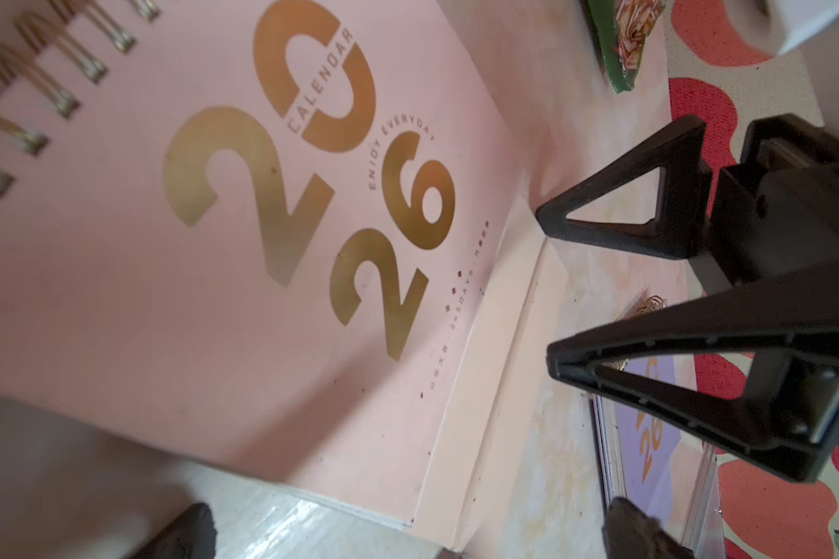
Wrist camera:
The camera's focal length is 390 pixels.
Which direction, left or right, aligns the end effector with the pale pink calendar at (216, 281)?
Left
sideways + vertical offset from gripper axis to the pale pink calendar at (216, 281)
0.042m left, then 0.052m up
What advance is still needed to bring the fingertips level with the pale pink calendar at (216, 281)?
0.017m
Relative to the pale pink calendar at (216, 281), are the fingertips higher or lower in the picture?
Lower
